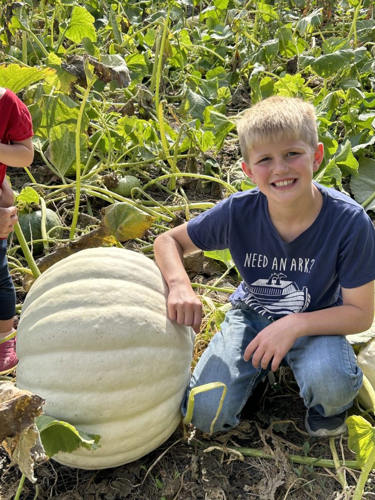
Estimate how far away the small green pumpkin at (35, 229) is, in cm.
233.6
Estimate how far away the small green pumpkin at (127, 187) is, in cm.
257.8
